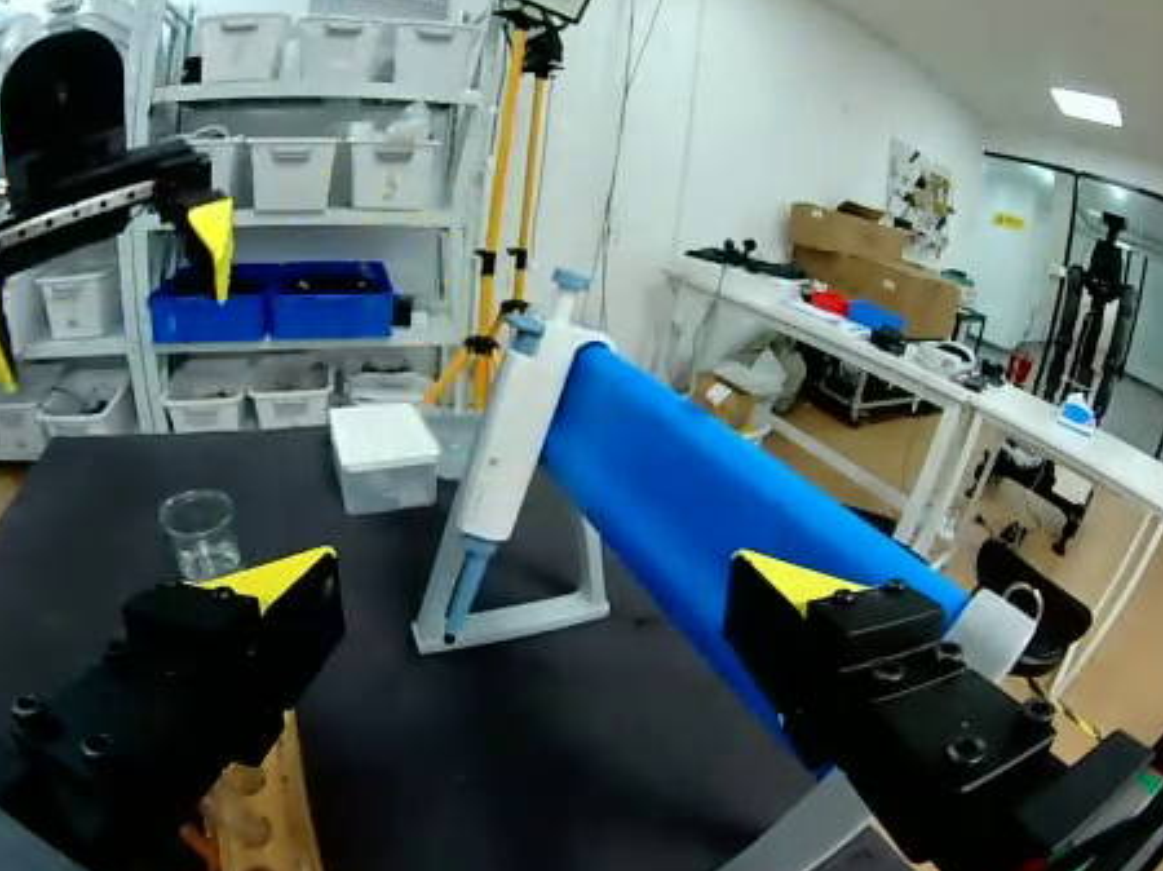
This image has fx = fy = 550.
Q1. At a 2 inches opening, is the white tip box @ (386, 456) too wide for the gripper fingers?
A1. yes

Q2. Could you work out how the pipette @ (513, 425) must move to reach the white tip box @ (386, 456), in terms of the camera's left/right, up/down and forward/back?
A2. 5.6 inches to the left, 2.5 inches down, 10.5 inches forward

